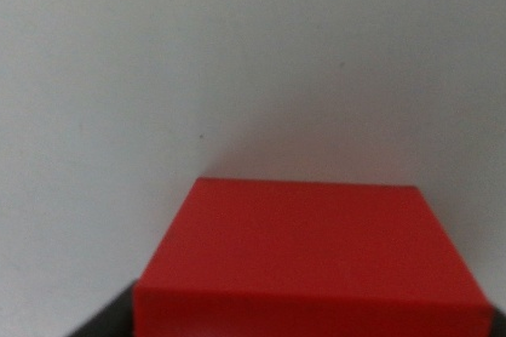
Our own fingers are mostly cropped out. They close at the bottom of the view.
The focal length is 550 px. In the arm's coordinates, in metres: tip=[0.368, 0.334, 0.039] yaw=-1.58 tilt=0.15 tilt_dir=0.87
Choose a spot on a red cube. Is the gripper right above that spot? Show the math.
Red cube: at (309, 295)
Going straight down, the gripper lands at: (301, 283)
Error right in the picture ≈ 0.004 m
Error up in the picture ≈ 0.022 m, ignoring height (the point only appears below the landing spot because of the viewpoint)
Picture right, in the arm's axes = (cos(yaw), sin(yaw)) = (cos(-1.58), sin(-1.58)) = (-0.009, -1.000)
Picture up, in the arm's axes = (-sin(yaw), cos(yaw)) = (1.000, -0.009)
Move = error right * picture right + error up * picture up = 0.004 * (-0.009, -1.000) + 0.022 * (1.000, -0.009) = (0.022, -0.004) m
Target = tip + move = (0.368, 0.334) + (0.022, -0.004) = (0.390, 0.330) m
Distance to move = sqrt(0.022^2 + (-0.004)^2) = 0.022 m
Lined up (within 0.02 m)? 0.022 >= 0.02, so no
